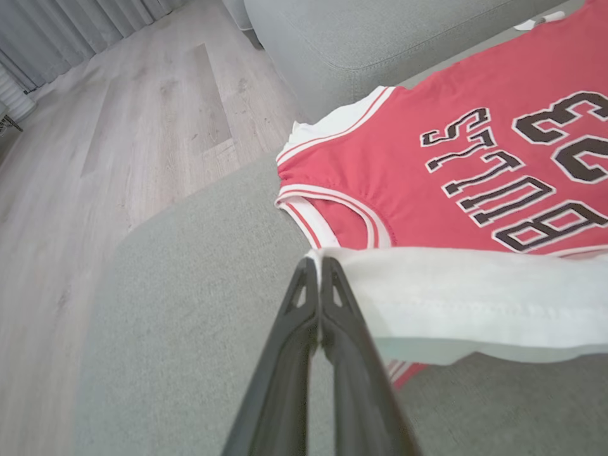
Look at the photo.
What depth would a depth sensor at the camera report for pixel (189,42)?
2.10 metres.
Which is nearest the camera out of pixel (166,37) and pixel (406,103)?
Pixel (406,103).
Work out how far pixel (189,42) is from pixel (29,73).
1.90 metres.
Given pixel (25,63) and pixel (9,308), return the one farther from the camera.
Pixel (25,63).
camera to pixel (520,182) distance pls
0.22 metres.
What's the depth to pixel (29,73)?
2.84 metres.
